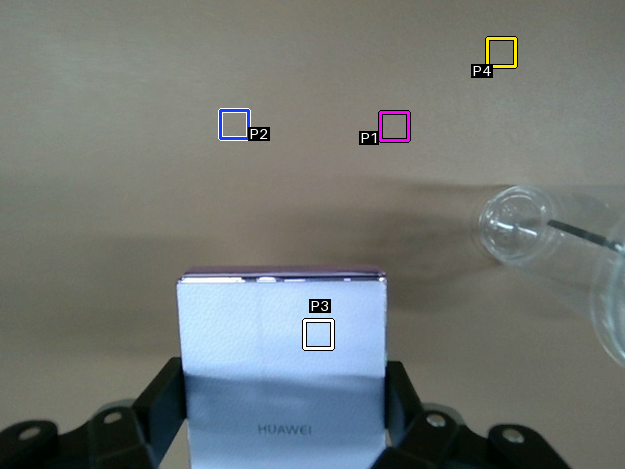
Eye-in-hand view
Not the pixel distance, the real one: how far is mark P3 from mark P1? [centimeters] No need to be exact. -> 19 centimetres
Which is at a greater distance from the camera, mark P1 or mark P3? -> mark P1
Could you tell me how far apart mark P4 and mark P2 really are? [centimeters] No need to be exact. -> 20 centimetres
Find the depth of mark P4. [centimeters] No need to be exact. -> 27 centimetres
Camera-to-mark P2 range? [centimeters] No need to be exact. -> 26 centimetres
